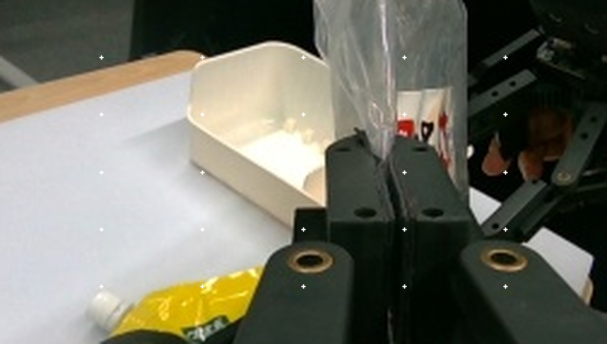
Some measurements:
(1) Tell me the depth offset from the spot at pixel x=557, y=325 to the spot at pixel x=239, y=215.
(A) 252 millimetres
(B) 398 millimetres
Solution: B
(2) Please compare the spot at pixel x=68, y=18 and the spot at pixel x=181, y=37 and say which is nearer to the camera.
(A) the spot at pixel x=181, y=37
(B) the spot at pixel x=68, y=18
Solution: A
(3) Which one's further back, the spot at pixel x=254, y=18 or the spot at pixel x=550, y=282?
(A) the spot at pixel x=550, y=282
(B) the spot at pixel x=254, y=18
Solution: B
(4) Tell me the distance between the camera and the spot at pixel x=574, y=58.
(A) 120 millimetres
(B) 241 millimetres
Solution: B
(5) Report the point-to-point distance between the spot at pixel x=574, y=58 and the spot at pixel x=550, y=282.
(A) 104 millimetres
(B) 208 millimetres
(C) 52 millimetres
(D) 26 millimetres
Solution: B
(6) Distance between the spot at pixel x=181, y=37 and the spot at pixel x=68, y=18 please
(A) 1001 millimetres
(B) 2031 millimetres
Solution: A
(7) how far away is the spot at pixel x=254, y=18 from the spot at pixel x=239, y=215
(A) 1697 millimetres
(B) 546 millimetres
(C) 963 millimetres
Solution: C
